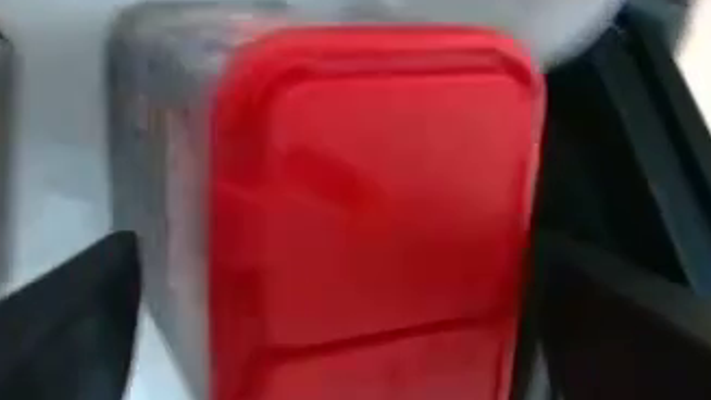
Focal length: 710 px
For alignment with the red lid at (377,129), how much vertical motion in the tool frame does the gripper need (m)?
Up by 0.026 m.
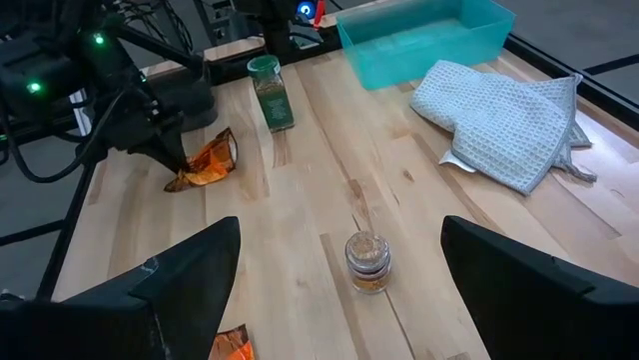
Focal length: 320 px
For alignment with the green-capped jar at (263,66), how much vertical motion in the tool frame does the gripper need (m)?
Up by 0.043 m.
